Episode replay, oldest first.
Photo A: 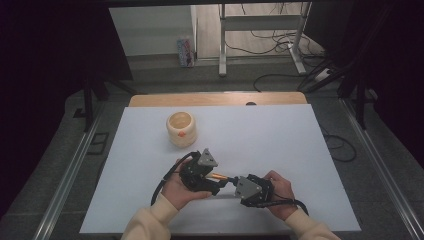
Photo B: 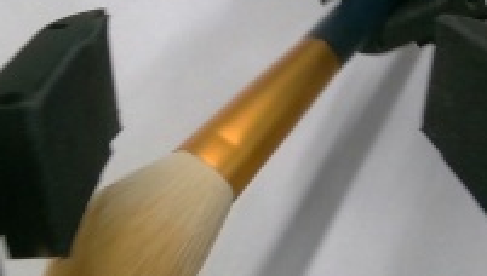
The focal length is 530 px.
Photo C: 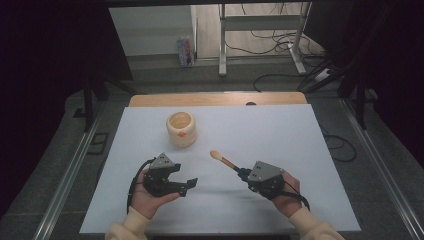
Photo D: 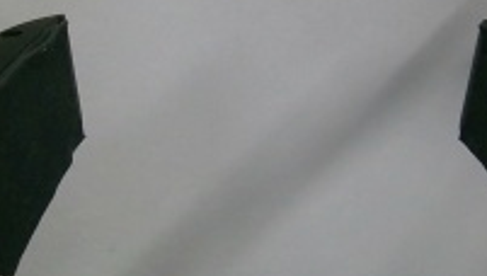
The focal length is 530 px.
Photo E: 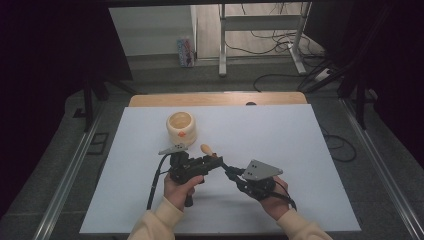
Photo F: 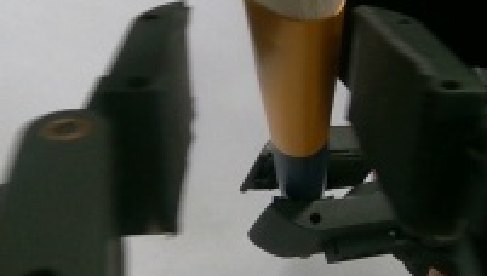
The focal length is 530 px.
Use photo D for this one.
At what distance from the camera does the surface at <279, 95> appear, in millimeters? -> 218 millimeters
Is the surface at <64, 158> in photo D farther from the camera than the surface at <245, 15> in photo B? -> No
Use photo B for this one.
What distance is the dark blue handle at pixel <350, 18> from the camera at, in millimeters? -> 138 millimeters
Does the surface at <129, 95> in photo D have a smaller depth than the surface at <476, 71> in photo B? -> No
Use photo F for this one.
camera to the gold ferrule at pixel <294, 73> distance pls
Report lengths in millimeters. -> 90 millimeters
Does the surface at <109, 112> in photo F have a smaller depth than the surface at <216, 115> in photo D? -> Yes
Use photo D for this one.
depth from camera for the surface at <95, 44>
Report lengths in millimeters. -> 209 millimeters
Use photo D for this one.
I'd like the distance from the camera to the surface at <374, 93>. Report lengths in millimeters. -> 229 millimeters
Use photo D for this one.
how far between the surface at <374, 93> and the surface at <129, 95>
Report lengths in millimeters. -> 104 millimeters
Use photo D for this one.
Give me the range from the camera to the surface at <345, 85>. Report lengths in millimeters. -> 227 millimeters
